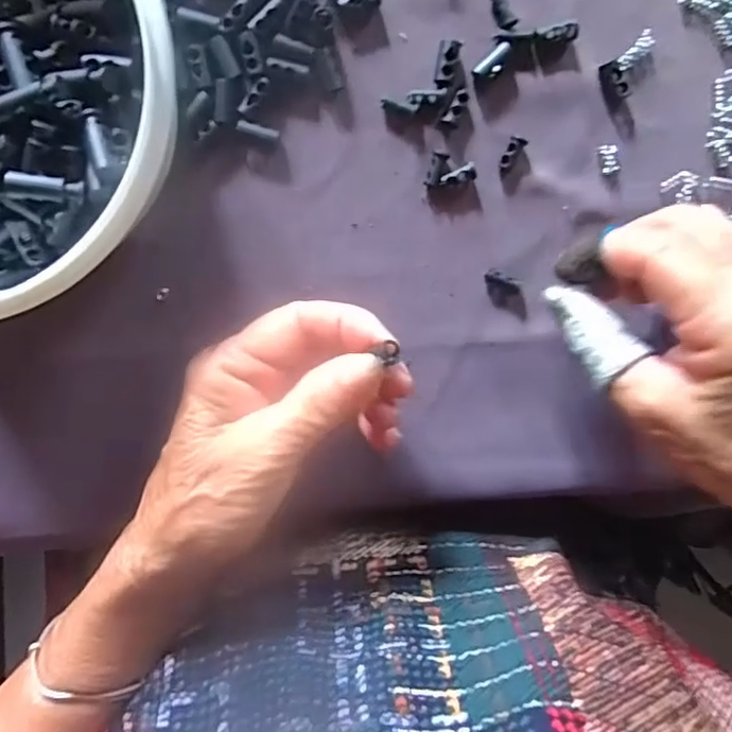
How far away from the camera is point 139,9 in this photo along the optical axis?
7.24 inches

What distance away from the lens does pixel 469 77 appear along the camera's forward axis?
0.268 m

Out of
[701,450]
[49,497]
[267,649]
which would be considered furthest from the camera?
[49,497]

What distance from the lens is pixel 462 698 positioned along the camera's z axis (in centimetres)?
23.7

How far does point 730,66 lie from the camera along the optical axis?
278mm

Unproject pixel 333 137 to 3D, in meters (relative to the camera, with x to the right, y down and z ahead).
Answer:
(-0.015, -0.104, 0.271)

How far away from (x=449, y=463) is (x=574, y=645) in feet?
0.296

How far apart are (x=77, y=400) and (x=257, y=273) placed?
0.349ft

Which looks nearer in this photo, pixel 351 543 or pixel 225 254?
pixel 225 254

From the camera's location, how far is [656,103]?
11.02 inches

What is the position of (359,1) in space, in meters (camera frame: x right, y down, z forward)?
(-0.003, -0.157, 0.253)

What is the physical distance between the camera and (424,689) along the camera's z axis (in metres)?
0.242

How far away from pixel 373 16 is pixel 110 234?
15.3 centimetres

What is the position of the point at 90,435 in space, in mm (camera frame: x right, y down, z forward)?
(-134, 32, 299)

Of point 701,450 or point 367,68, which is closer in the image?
point 701,450

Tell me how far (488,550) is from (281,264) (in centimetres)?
17.0

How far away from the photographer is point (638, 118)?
0.281m

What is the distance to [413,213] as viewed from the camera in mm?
280

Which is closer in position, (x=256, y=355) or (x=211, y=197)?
(x=256, y=355)

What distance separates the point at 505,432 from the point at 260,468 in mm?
129

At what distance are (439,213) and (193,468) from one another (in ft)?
0.505

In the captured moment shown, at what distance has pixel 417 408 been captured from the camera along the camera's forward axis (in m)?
0.299

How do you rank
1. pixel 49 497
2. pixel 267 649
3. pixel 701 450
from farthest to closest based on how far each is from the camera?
pixel 49 497
pixel 267 649
pixel 701 450
